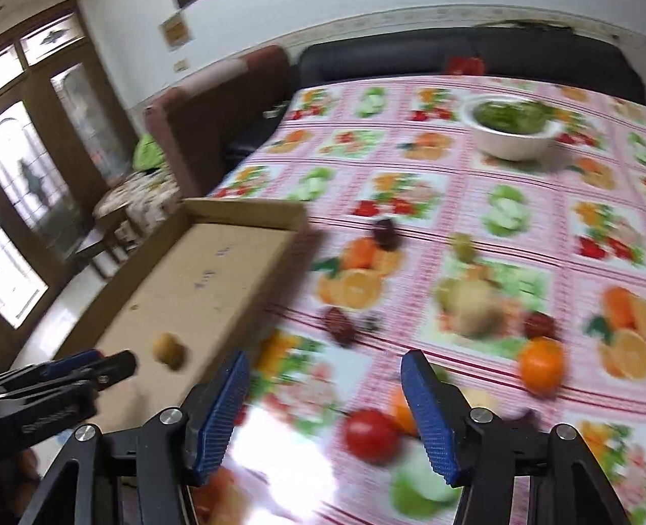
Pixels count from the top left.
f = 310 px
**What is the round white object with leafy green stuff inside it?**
It is a white bowl holding something green.

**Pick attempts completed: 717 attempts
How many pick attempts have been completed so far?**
717 attempts

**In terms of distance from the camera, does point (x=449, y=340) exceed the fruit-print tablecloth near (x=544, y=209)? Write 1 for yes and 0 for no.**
0

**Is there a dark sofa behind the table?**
Yes, there is.

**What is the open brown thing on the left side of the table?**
A shallow cardboard box.

